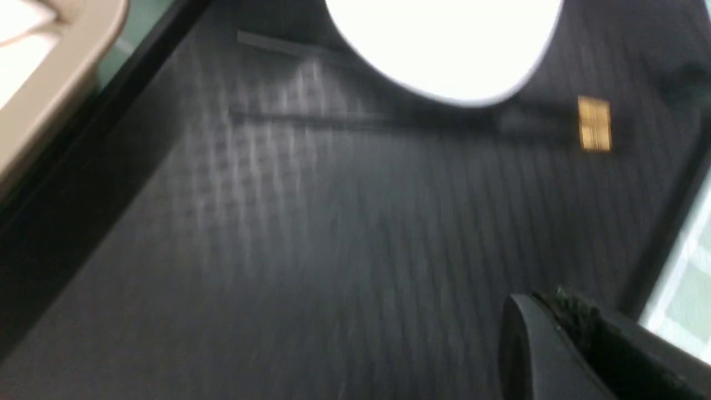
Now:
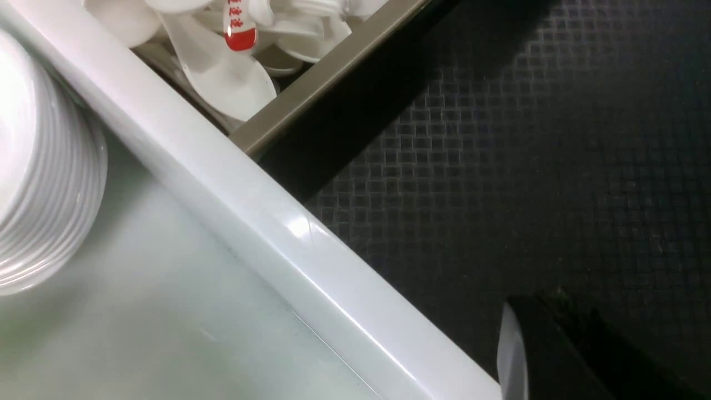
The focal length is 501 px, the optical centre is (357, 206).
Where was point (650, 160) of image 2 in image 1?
[441, 229]
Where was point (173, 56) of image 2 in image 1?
out of view
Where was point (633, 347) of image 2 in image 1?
on the gripper
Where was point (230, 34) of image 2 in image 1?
out of view
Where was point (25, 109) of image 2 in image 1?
out of view
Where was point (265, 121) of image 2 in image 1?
out of view
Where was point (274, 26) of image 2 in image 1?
out of view
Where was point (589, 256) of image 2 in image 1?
[375, 372]
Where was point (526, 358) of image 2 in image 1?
on the gripper
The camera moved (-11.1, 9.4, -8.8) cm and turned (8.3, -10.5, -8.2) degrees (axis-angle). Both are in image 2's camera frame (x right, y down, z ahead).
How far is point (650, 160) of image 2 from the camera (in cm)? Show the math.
In image 1: (441, 229)
Lens distortion: small
With the camera's turn undone = (441, 229) rotated by (-8.3, 10.5, 8.2) degrees = (532, 325)
Disparity in y = 325 - 160 = 165 px
Pixels from centre = 325 - 206 = 119 px
Depth = (focal length · move down - pixels from centre · move ahead) / disparity = (501 · 9.4 - 119 · (-8.8)) / 165 = (4709.4 - (-1047.2)) / 165 = 5756.6 / 165 = 34.9 cm
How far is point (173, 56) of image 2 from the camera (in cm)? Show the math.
In image 1: out of view, so can't triangulate
Depth ≈ 30.4 cm
